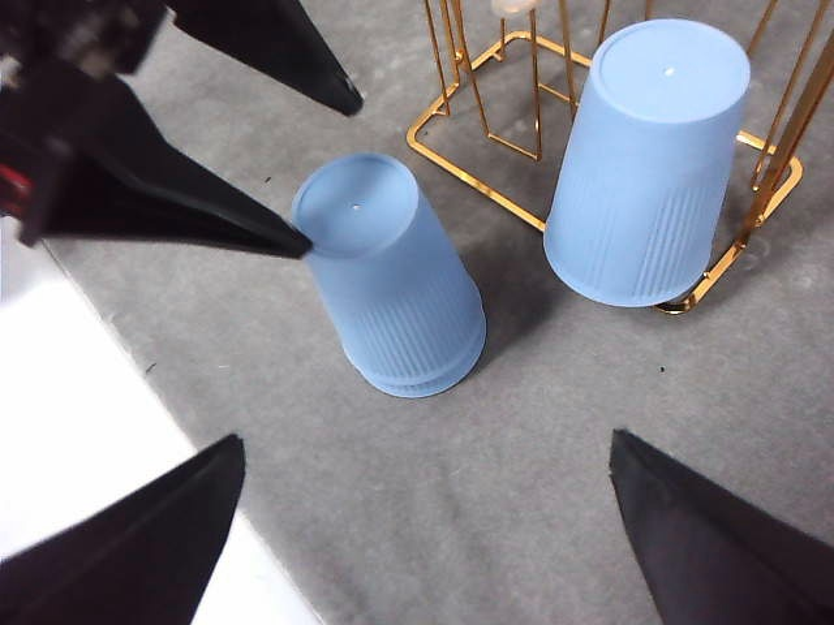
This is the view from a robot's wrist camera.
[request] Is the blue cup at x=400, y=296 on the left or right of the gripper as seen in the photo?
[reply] Left for the blue cup at x=400, y=296.
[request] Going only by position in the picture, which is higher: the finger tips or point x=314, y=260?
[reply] In the picture, point x=314, y=260 appears higher than the finger tips.
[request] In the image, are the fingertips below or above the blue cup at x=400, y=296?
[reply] The fingertips appear below the blue cup at x=400, y=296 in the image.
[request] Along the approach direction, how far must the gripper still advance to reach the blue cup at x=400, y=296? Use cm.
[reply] Approx. 14.0 cm.
